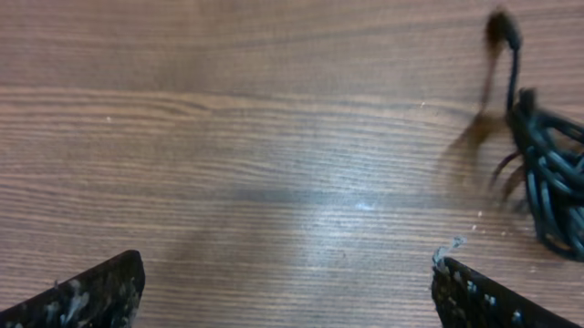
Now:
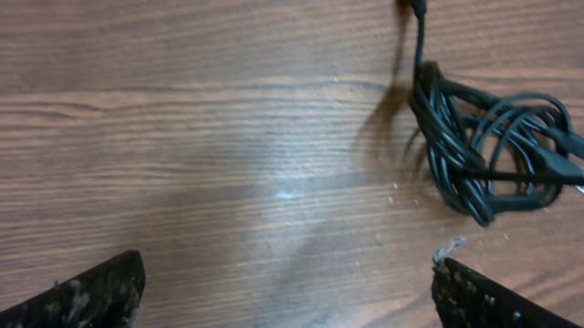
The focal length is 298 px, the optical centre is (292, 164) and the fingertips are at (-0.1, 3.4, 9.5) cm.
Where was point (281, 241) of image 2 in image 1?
[357, 252]
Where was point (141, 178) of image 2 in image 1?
[235, 172]
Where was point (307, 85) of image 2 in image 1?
[395, 106]
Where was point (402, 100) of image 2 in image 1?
[490, 129]
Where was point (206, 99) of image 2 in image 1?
[300, 109]
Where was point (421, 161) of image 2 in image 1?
[510, 191]
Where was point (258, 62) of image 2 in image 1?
[350, 81]
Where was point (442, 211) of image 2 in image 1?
[533, 249]
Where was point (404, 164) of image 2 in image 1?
[491, 193]
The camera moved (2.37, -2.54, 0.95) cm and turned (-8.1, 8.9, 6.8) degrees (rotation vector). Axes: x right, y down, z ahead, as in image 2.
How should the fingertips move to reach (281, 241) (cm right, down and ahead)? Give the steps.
Same point in image 1: (357, 252)
Lens distortion: small
Without the rotation = (357, 252) rotated by (8.1, -8.9, -6.8) degrees = (316, 201)
Shift in y = 201 - 241 = -40 px
Pixels from centre = 201 - 164 = 37 px
Depth = (focal length * move down - pixels from centre * move ahead) / shift = (298 * (-2.54) - 37 * 0.95) / (-40) = (-756.92 - 35.15) / (-40) = -792.07 / (-40) = 19.8 cm
Right of the camera = (x - centre x) * depth / focal length = (281 - 292) * 19.8 / 298 = -0.7 cm
Down from the camera = (y - centre y) * depth / focal length = (241 - 164) * 19.8 / 298 = 5.1 cm
Offset = (right, down, depth) - fingertips = (-0.7, 5.1, 19.8) - (-0.1, 3.4, 9.5) = (-0.6, 1.7, 10.3) cm
Between the fingers? no
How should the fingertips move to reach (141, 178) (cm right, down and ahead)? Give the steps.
Same point in image 1: (235, 172)
Lens distortion: small
Without the rotation = (235, 172) rotated by (8.1, -8.9, -6.8) degrees = (184, 139)
Shift in x = 184 - 141 = 43 px
Pixels from centre = 184 - 292 = -108 px
Depth = (focal length * move right - pixels from centre * move ahead) / shift = (298 * 2.37 - (-108) * 0.95) / 43 = (706.26 - (-102.6)) / 43 = 808.86 / 43 = 18.8 cm
Right of the camera = (x - centre x) * depth / focal length = (141 - 292) * 18.8 / 298 = -9.5 cm
Down from the camera = (y - centre y) * depth / focal length = (178 - 164) * 18.8 / 298 = 0.9 cm
Offset = (right, down, depth) - fingertips = (-9.5, 0.9, 18.8) - (-0.1, 3.4, 9.5) = (-9.4, -2.5, 9.3) cm
Between the fingers? no
